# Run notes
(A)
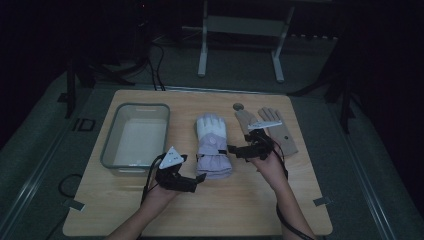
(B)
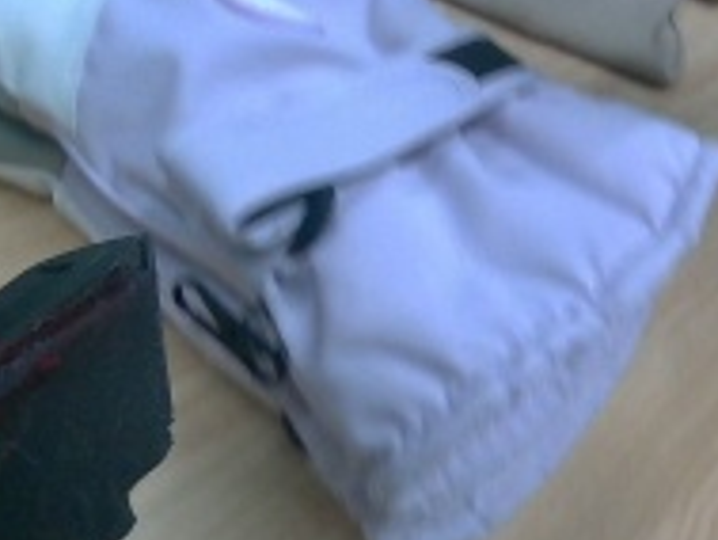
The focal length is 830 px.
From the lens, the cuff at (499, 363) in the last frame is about 6 inches away.
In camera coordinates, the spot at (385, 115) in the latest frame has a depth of 7 inches.
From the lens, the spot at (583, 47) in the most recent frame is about 13 inches away.
